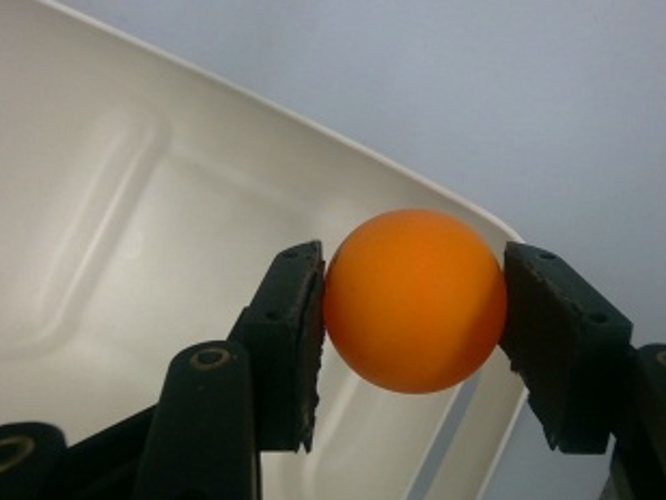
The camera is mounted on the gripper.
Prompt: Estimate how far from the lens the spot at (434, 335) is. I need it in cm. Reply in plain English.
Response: The camera is separated from the spot at (434, 335) by 8 centimeters.

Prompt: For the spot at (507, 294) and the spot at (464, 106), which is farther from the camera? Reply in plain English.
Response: Of the spot at (507, 294) and the spot at (464, 106), the one with the larger depth is the spot at (464, 106).

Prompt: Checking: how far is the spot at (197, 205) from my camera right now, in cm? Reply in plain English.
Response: The spot at (197, 205) is at a depth of 31 centimeters.

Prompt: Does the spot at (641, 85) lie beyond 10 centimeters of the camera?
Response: Yep

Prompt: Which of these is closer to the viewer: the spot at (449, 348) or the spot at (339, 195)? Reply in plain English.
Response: Between the spot at (449, 348) and the spot at (339, 195), the one that comes first in depth is the spot at (449, 348).

